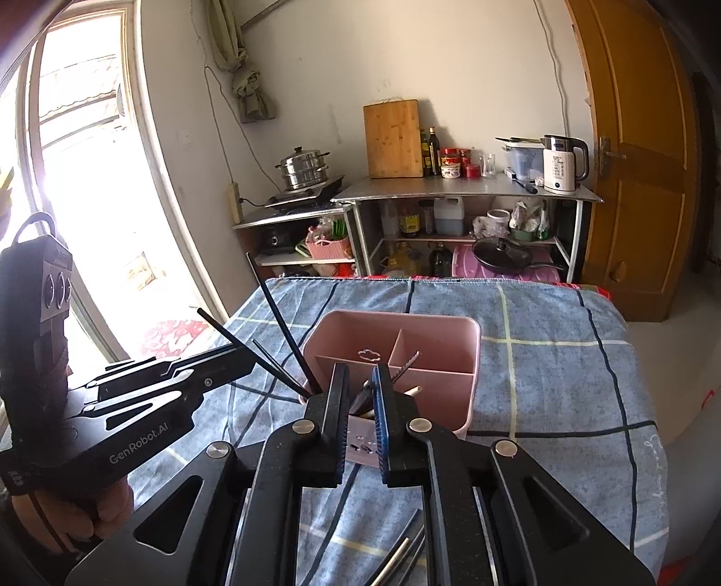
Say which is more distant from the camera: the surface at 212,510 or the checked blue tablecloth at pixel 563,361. The checked blue tablecloth at pixel 563,361.
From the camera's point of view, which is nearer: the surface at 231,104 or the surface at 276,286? The surface at 276,286.
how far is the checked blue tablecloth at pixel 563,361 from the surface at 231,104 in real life 1.886 meters.
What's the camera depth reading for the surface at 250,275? 1.630 meters.
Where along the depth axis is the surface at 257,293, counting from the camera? 0.639 meters.
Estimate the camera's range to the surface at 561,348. 0.325 meters.
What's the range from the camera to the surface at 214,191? 1.271 meters.
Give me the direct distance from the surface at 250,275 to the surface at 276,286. 1.101 meters.
